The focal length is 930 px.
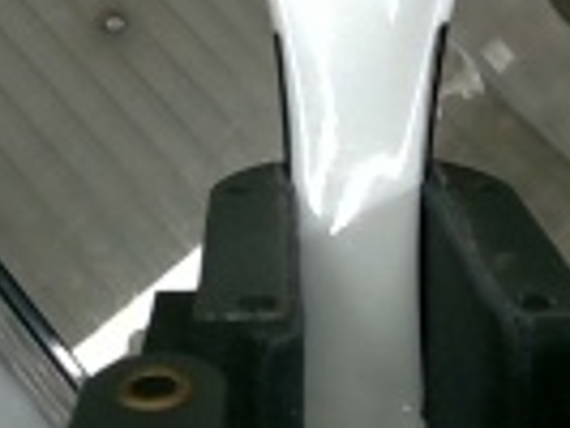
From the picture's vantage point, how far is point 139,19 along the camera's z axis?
252 mm

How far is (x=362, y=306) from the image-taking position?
92mm

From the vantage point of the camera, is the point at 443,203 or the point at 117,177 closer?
the point at 443,203

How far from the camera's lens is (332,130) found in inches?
3.62

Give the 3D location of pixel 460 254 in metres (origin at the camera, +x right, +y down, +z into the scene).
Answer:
(0.016, 0.004, 0.084)

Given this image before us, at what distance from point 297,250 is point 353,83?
0.70 inches

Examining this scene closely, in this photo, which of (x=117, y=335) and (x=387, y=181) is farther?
(x=117, y=335)

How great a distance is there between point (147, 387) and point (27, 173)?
0.165m

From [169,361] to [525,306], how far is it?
0.095 feet

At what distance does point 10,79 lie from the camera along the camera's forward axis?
0.779 ft

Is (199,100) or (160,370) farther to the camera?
(199,100)

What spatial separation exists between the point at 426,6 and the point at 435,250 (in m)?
0.024

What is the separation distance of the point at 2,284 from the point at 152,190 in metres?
0.093

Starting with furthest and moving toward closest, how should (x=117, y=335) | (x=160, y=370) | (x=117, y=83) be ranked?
(x=117, y=83) → (x=117, y=335) → (x=160, y=370)

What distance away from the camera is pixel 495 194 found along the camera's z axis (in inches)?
3.72

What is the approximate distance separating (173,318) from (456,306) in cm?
2.6

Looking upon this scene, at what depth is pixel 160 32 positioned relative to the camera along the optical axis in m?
0.252

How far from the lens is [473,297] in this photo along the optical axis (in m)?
0.080

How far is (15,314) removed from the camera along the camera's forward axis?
0.140 m

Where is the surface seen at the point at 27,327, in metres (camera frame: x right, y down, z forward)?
(-0.038, 0.017, 0.139)

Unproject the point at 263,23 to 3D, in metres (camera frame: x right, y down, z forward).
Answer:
(-0.006, -0.053, 0.258)

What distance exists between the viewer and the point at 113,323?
21.4 cm

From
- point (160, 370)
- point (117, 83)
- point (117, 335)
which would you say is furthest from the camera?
point (117, 83)
